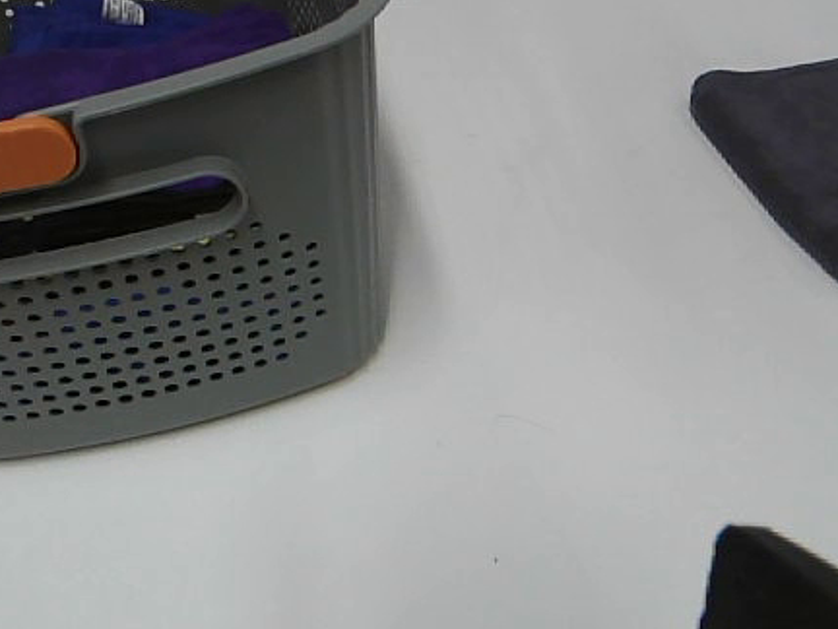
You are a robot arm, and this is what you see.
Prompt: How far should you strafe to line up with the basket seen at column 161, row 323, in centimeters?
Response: Left 6.3 cm

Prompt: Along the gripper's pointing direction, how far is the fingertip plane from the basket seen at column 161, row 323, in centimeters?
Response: 26.9 cm

